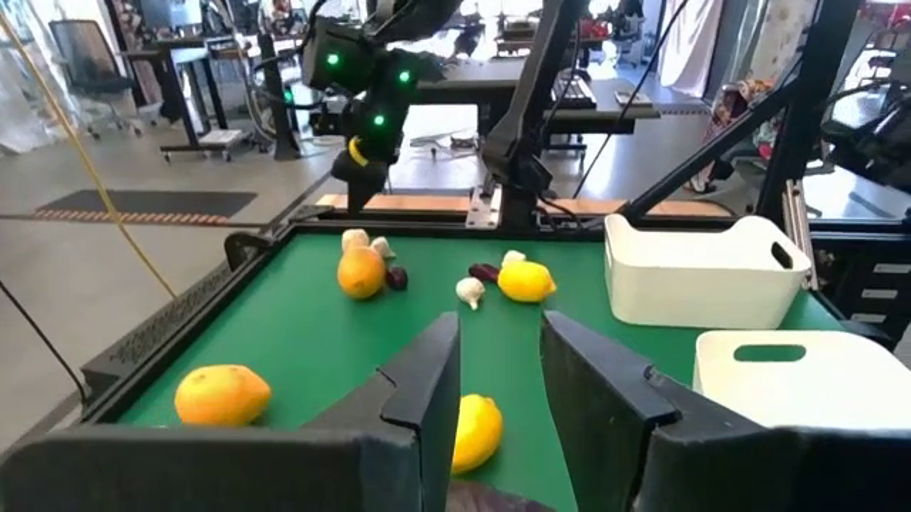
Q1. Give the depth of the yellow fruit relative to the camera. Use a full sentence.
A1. The range from the camera to the yellow fruit is 352 millimetres.

